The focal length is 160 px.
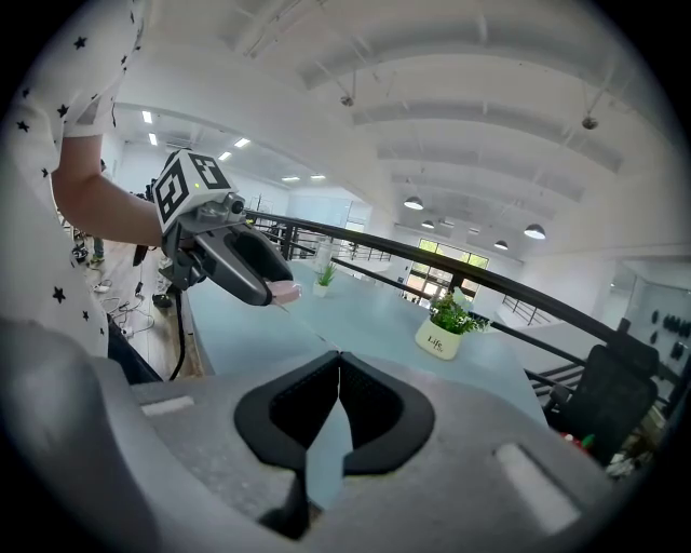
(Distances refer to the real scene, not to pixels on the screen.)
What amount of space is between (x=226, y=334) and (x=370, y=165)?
533.4 centimetres

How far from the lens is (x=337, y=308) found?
534 mm

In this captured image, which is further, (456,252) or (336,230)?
(456,252)

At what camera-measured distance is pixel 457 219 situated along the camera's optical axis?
5188 mm

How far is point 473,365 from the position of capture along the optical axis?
13.96 inches

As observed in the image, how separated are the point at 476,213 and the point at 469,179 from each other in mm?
1675

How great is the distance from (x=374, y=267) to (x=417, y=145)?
4.260m

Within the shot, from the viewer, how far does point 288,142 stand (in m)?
2.621

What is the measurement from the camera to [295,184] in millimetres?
6075

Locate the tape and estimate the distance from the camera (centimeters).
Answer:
(308, 326), 39.7 centimeters

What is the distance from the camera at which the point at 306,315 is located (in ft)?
1.454

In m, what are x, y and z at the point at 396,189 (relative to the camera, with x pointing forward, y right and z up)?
(5.529, 2.077, 3.103)

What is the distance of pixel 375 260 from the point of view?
629.4 cm

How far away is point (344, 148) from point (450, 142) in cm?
249.4

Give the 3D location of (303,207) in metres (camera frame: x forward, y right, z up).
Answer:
(6.231, -1.481, 2.611)

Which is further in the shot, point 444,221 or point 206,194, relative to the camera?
point 444,221

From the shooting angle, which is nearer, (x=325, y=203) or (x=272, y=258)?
(x=272, y=258)

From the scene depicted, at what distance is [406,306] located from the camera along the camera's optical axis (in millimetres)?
704
